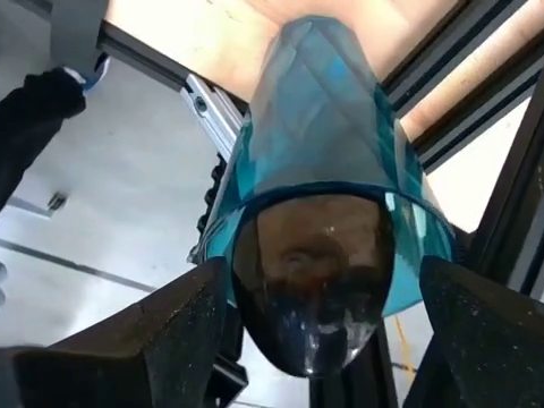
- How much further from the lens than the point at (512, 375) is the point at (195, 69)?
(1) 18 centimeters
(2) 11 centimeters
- 1
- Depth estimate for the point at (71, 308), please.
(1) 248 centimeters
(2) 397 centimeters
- 1
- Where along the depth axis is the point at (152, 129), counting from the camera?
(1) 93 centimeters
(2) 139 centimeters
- 2
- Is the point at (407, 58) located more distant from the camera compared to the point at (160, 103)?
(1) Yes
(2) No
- 2
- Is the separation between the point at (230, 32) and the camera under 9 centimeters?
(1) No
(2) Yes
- 1
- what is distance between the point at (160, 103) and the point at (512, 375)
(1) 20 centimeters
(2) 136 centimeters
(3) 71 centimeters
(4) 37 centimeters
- 2
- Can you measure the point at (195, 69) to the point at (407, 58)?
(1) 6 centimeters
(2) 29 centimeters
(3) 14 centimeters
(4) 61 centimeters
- 3
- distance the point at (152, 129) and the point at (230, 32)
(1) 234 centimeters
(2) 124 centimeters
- 2
